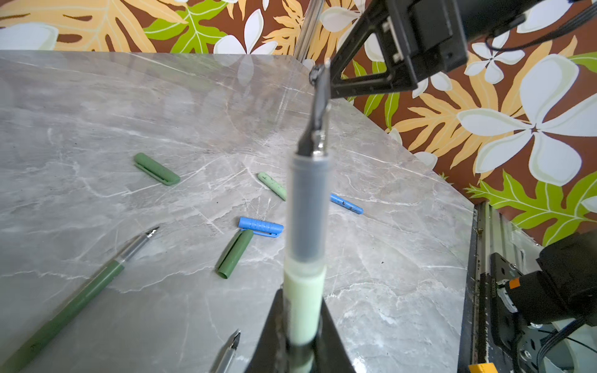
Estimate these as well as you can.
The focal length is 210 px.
depth to pixel (76, 301) (inches) ... 6.6
depth to pixel (498, 226) (inches) ... 20.6
depth to pixel (164, 223) (inches) ... 9.3
depth to pixel (467, 135) (inches) ... 21.8
depth to pixel (338, 34) (inches) ... 26.3
depth to pixel (167, 355) (inches) ... 6.8
dist pixel (338, 34) to pixel (76, 301) (inches) ... 31.2
